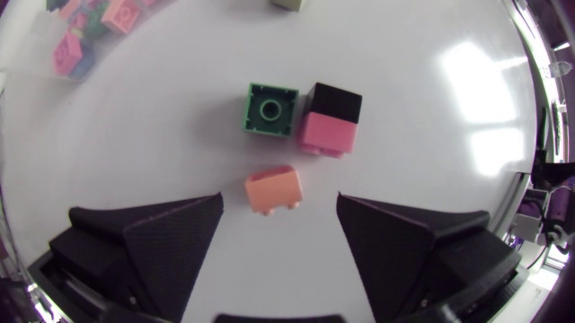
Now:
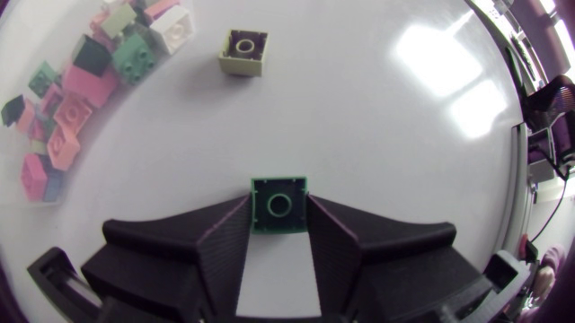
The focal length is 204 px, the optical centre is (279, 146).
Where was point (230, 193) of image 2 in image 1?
[240, 98]
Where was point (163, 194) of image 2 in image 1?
[182, 86]
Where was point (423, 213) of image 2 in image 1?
[406, 188]
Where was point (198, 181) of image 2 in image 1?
[215, 81]
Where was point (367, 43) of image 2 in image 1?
[405, 20]
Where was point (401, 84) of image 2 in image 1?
[424, 66]
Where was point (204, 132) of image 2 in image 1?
[234, 43]
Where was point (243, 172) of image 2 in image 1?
[256, 84]
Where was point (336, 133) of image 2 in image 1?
[349, 79]
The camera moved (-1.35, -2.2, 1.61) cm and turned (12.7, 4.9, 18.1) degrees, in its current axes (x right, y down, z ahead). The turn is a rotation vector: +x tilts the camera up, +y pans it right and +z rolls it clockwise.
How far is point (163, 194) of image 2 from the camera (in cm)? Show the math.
Match in image 1: (182, 86)
Lens distortion: too large to triangulate
Estimated depth ≈ 12.4 cm
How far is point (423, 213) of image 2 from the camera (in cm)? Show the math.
Match in image 1: (406, 188)
Lens distortion: too large to triangulate
Estimated depth ≈ 13.4 cm
